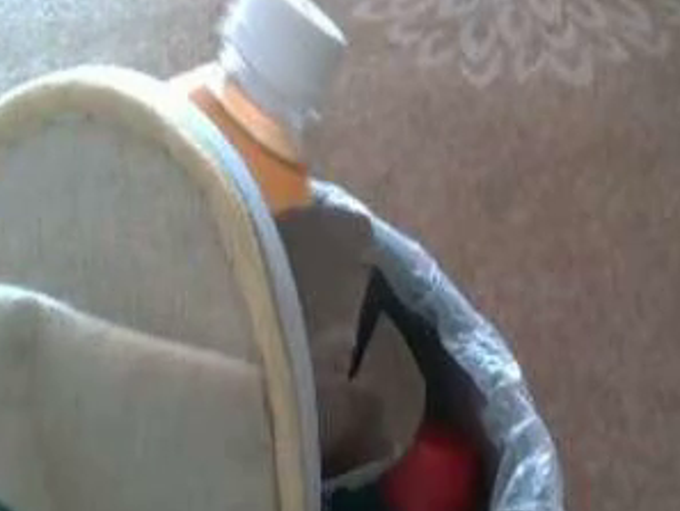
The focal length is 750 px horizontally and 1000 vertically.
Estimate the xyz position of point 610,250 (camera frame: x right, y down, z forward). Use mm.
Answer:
(223, -4, 592)

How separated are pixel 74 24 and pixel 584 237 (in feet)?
1.869

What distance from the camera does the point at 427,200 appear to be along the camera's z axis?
2.140ft

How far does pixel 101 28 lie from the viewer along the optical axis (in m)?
0.858

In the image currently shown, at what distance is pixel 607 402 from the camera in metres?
0.510

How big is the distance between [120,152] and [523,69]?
2.041ft

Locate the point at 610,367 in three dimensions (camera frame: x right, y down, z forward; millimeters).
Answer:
(200, 62, 527)

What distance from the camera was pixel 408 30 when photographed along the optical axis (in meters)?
0.799

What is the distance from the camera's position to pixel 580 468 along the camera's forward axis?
48.5 centimetres

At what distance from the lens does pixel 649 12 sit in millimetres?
773

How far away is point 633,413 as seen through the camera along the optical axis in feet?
1.647

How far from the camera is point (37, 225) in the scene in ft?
0.612

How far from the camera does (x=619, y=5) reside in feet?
2.577

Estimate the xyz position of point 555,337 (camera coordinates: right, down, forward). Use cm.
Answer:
(16.4, 4.6, 54.9)
